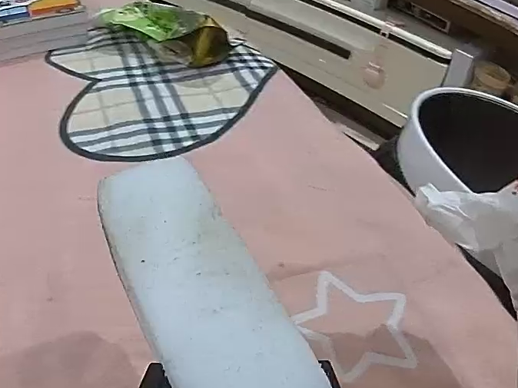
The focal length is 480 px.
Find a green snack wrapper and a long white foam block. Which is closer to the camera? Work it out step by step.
Green snack wrapper: at (187, 36), depth ~ 32.2 cm
Long white foam block: at (250, 386), depth ~ 8.9 cm
Compare the depths: 8.9 < 32.2
Answer: long white foam block
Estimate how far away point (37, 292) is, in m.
0.20
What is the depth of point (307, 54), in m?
1.19
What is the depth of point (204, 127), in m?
0.29
